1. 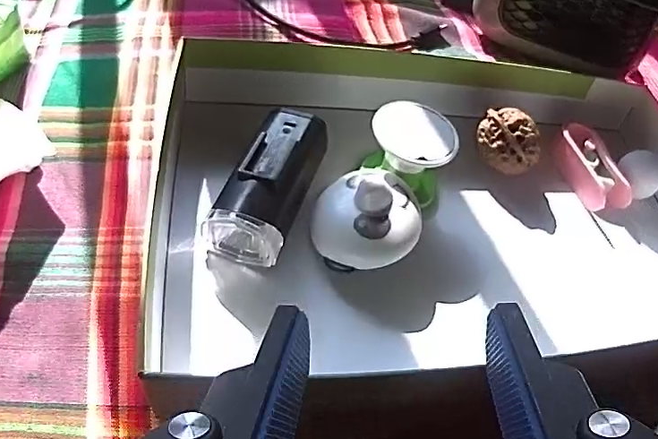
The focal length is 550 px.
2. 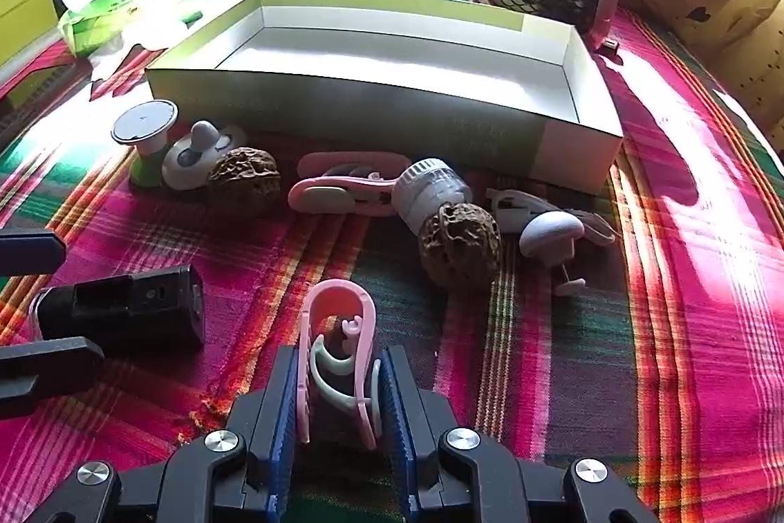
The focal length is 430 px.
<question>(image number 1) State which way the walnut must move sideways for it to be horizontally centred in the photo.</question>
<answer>Left</answer>
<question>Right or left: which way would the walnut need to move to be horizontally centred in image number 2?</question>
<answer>Right</answer>
